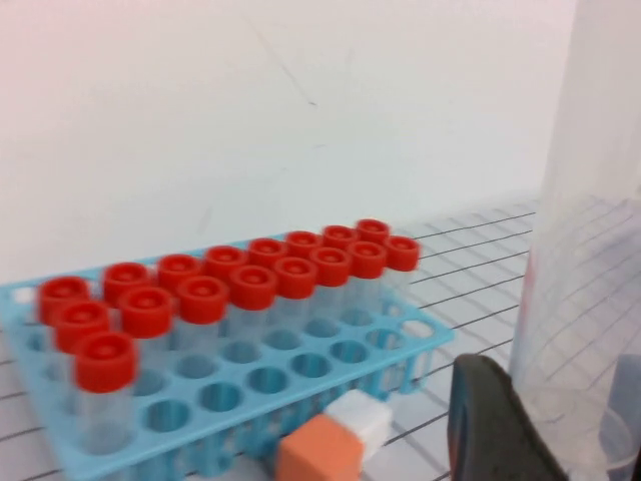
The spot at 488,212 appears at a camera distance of 34.8 in.
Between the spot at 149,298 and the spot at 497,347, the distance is 12.9 in.
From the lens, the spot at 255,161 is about 23.9 in away.
